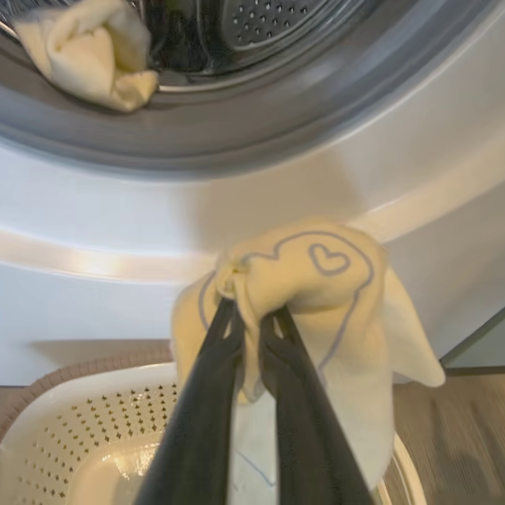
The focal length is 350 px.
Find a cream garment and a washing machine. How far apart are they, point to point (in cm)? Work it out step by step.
Cream garment: pixel (85, 39), depth ≈ 19.1 cm
Washing machine: pixel (456, 123), depth ≈ 18.0 cm
Offset across the image ≈ 20.9 cm
Depth offset = 19.1 - 18.0 = 1.1 cm
Straight-line distance = sqrt(offset across the image^2 + depth offset^2) = sqrt(20.9^2 + 1.1^2) = 20.9 cm
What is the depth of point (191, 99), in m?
0.19
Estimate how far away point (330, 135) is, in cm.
18.8
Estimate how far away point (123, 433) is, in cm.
35.8
